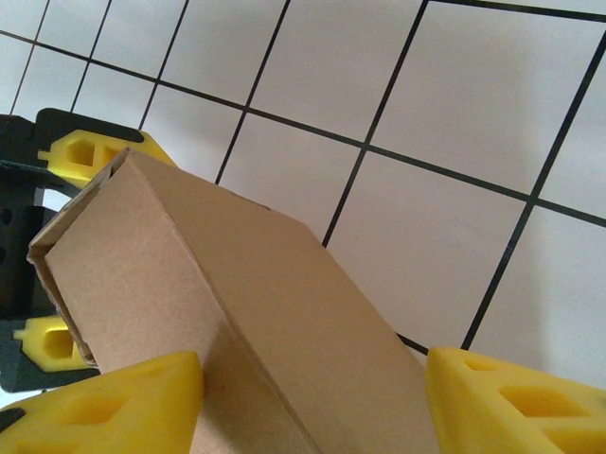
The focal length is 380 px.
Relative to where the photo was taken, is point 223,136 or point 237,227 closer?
point 237,227

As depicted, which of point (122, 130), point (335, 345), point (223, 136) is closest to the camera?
point (335, 345)

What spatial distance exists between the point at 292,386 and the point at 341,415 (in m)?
0.018

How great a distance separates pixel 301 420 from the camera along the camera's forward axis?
83 mm

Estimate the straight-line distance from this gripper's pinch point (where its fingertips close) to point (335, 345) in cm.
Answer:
4.2

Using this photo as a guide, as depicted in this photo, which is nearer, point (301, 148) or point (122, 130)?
point (122, 130)

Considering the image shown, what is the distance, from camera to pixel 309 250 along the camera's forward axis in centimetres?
21.0

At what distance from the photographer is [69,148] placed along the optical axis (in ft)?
0.507

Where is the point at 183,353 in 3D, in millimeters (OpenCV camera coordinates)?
(-28, 28, 86)

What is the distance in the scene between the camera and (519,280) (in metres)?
0.198

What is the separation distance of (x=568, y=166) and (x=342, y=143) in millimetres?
127

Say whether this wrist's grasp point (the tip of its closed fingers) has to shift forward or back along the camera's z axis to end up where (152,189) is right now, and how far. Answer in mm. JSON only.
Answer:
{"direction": "forward", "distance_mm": 19}

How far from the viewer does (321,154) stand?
0.252 metres

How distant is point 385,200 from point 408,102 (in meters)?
0.063

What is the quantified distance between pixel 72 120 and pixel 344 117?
0.516 ft

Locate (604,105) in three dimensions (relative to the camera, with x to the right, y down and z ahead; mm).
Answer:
(154, -64, 190)

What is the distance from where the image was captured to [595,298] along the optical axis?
0.603 feet

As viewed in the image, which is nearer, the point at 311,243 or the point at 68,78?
the point at 311,243

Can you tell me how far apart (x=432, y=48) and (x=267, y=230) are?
156 mm

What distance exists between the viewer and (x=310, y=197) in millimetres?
253

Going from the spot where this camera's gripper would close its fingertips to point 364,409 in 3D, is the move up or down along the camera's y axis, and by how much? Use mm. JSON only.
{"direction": "down", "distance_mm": 19}

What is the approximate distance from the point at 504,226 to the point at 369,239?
7.5cm

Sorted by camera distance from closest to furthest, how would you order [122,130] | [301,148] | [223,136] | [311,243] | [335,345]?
[335,345] < [122,130] < [311,243] < [301,148] < [223,136]

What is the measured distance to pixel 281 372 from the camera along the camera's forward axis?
92 mm

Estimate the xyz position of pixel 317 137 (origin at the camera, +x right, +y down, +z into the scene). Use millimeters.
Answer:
(10, -63, 254)

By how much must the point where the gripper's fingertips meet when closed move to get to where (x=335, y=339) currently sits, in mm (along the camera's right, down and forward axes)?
(10, 6, 45)

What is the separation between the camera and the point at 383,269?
0.228m
